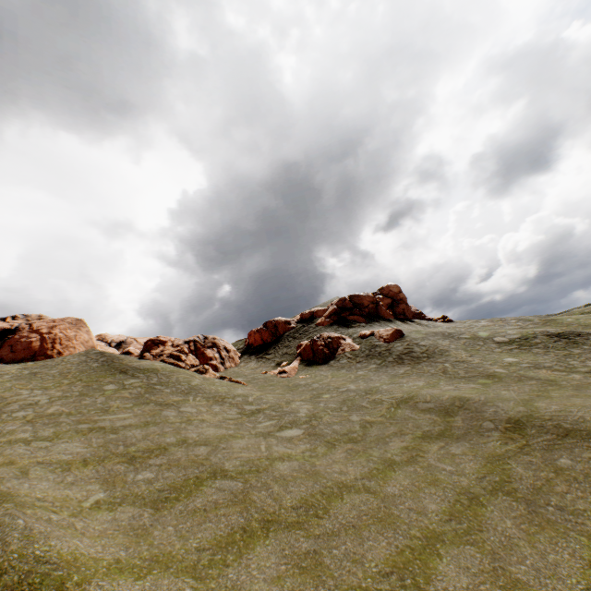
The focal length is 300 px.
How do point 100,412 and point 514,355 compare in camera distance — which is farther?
point 514,355

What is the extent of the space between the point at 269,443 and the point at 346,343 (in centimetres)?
2130

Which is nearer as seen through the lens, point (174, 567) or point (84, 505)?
point (174, 567)

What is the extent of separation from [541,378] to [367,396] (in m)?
12.1

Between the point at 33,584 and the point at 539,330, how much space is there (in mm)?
39350

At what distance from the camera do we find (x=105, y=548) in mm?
7016

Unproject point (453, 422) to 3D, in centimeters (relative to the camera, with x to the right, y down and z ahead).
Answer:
(820, 658, 1530)

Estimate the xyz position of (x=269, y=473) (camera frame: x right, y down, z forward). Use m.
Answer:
(-1.01, 6.83, 11.35)

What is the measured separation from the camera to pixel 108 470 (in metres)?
10.9

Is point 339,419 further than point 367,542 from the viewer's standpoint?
Yes

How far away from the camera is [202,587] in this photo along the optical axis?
6.37 m

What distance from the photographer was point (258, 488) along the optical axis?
10266mm

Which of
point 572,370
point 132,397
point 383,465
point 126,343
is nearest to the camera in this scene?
point 383,465

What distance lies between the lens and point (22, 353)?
1154 inches

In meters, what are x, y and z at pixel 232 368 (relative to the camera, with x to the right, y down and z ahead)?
(-8.21, 9.53, 38.34)

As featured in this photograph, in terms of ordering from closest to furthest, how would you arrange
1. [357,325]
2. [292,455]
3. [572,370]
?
[292,455], [572,370], [357,325]

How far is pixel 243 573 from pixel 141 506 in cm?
413

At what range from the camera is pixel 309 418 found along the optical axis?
17.8 metres

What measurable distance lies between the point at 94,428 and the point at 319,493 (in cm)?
1148

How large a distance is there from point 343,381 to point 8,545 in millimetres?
22253

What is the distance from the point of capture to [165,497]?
9633 mm

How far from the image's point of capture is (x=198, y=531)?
323 inches

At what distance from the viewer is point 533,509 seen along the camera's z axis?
29.8 feet
